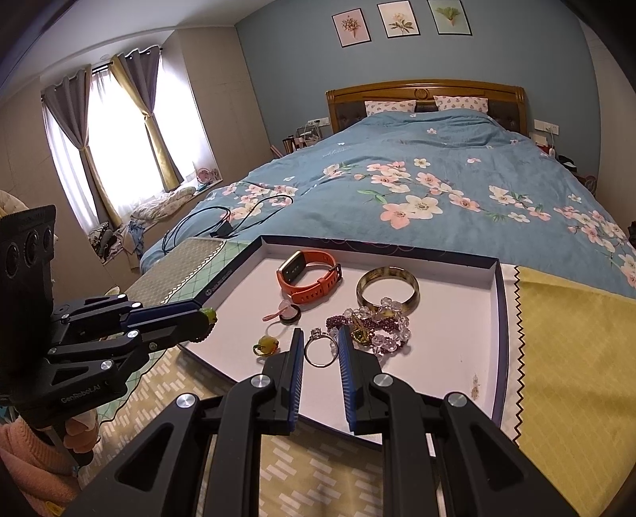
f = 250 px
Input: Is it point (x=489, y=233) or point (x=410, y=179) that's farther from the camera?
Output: Point (x=410, y=179).
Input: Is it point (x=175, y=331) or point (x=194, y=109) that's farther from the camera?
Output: Point (x=194, y=109).
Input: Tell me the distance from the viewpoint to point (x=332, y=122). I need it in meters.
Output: Approximately 2.03 m.
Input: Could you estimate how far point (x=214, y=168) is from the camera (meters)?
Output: Approximately 2.19 m.
